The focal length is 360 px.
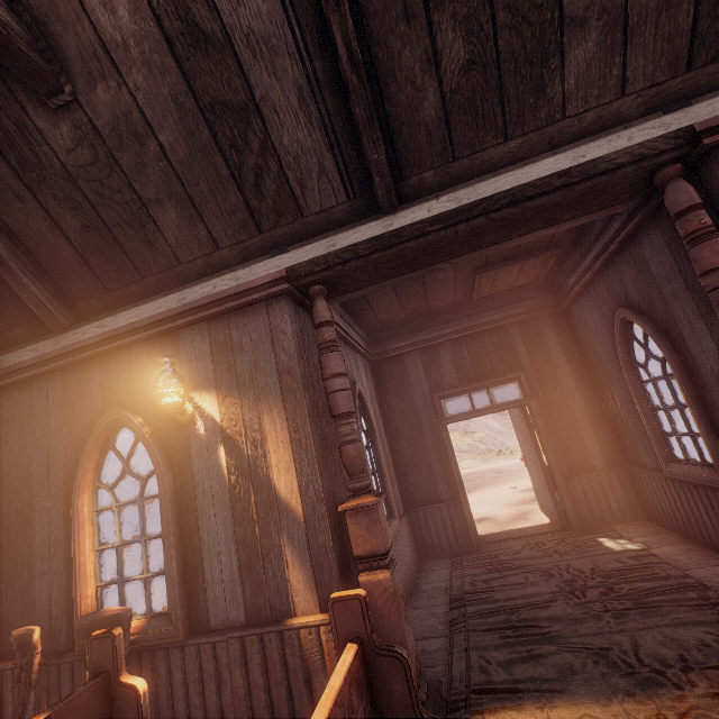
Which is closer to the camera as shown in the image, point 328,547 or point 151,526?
point 328,547

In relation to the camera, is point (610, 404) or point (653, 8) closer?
point (653, 8)

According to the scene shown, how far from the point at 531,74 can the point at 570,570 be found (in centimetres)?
548

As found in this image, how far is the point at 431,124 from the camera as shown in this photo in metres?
3.22

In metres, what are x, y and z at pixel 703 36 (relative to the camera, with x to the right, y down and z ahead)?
(2.76, -2.59, 2.88)

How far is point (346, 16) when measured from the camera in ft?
8.73

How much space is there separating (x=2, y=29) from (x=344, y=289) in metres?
3.26

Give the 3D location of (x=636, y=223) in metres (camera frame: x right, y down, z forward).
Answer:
(3.02, -1.49, 3.93)

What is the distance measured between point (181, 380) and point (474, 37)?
13.3 ft

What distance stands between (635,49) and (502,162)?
1210mm

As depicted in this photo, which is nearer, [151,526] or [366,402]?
[366,402]

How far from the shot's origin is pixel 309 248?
3.57m

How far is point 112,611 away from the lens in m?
3.21

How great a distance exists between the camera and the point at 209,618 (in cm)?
322

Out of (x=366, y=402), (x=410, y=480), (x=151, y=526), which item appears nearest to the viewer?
(x=366, y=402)

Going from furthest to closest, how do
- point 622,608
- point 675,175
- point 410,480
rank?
point 410,480
point 622,608
point 675,175

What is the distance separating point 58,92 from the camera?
3096 millimetres

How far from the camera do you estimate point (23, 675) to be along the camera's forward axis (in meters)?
3.53

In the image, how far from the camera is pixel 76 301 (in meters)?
4.21

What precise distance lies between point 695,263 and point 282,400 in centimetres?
370

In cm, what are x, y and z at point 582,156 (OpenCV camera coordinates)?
(191, -173, 307)

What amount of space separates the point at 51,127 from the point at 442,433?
6589mm

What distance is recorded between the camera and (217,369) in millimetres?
3676
